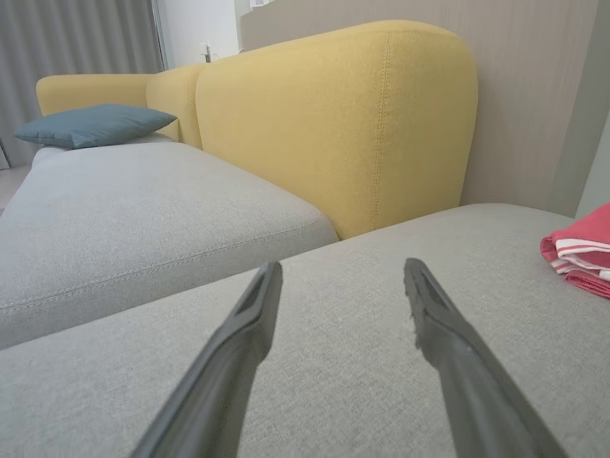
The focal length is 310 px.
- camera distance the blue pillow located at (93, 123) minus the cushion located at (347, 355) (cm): 114.1
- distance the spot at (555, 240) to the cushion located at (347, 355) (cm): 25.2
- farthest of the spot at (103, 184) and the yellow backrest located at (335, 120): spot at (103, 184)
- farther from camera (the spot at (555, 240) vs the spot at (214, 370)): spot at (555, 240)
